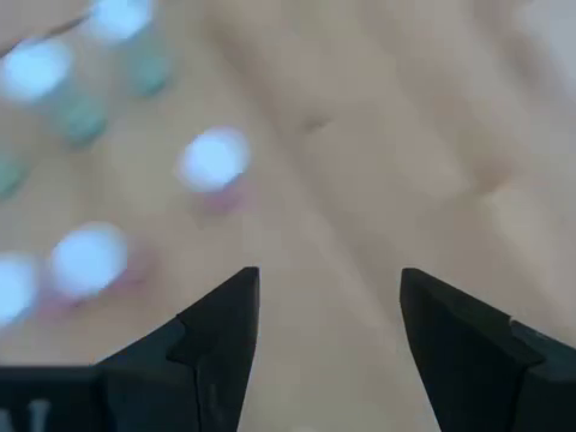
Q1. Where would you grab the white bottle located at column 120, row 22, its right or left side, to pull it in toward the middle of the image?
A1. Right

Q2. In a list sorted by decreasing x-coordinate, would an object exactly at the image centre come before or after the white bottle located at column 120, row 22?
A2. Before

